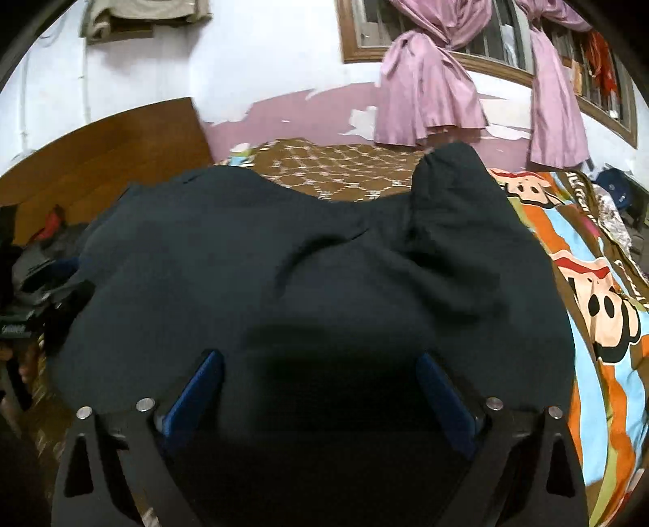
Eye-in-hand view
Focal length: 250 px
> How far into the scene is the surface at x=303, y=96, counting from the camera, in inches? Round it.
Looks like 38 in.
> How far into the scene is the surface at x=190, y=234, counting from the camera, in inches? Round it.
Looks like 6 in.
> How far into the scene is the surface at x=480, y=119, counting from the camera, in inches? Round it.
Looks like 28 in.
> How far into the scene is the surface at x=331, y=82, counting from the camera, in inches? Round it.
Looks like 35 in.
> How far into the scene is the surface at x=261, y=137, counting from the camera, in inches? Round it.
Looks like 45 in.
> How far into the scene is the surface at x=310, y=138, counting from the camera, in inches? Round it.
Looks like 43 in.
